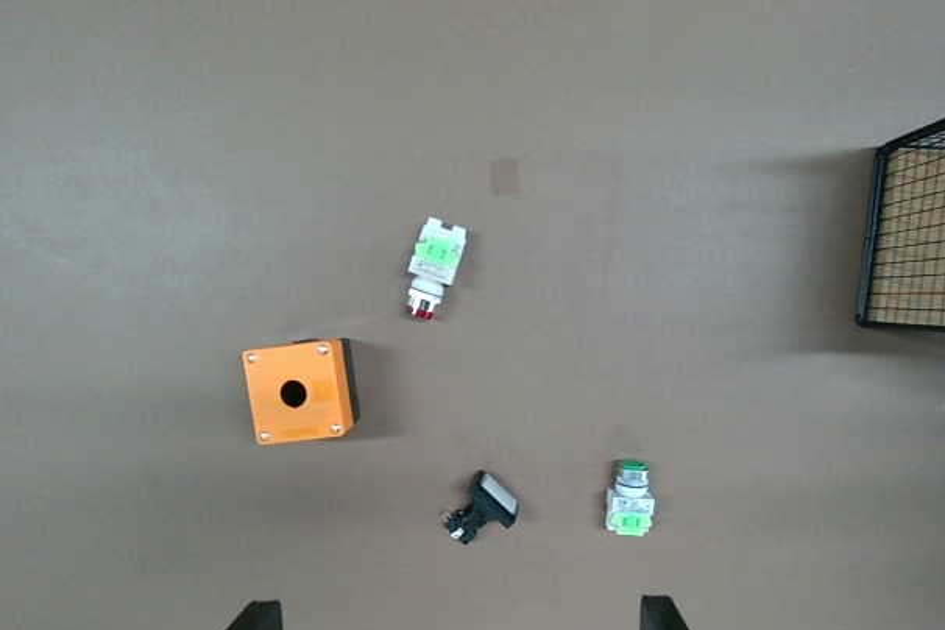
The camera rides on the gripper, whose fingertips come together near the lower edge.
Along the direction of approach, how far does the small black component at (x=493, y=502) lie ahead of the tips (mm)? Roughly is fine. 359
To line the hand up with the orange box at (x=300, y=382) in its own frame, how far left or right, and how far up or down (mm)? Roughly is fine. left by 156, then up by 32
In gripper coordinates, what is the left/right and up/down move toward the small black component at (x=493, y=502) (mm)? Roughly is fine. right by 1, then down by 76
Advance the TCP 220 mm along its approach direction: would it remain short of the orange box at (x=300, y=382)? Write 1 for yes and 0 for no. 1
